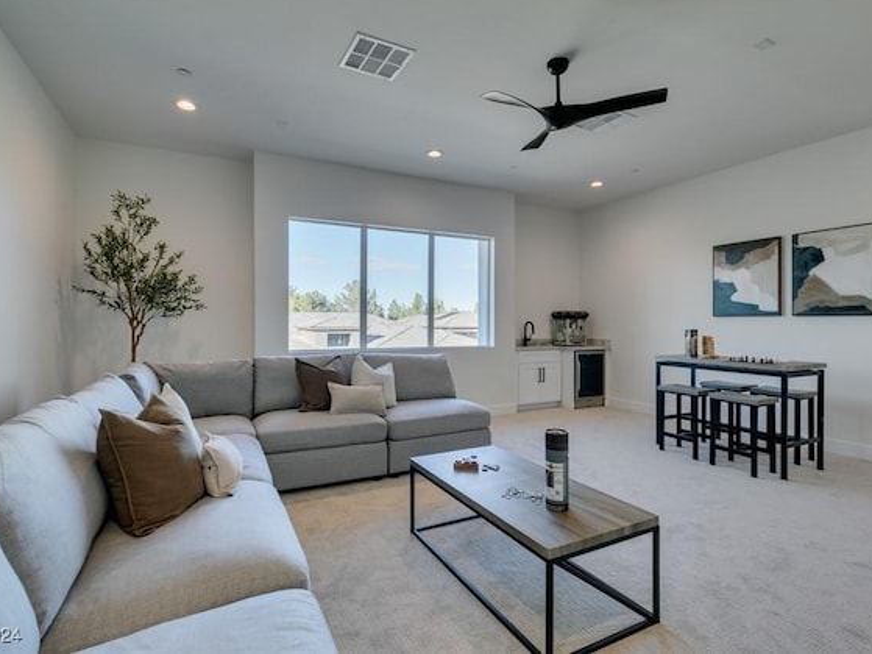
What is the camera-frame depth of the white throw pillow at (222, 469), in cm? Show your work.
Edge pixels: (221, 435), (221, 497)
Physical size across the view ≈ 26.1 cm
Size in the image = 497 - 435 = 62 px
Focal length ≈ 450 px
Distance from the camera = focal length × physical size / size in the image = 450 × 26.1 / 62 = 189.4 cm
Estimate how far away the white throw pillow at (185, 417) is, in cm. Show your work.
Edge pixels: (161, 388), (203, 447)
Physical size across the view ≈ 36.4 cm
Size in the image = √((203 - 161)² + (447 - 388)²) = 72 px
Distance from the camera = focal length × physical size / size in the image = 450 × 36.4 / 72 = 227.5 cm
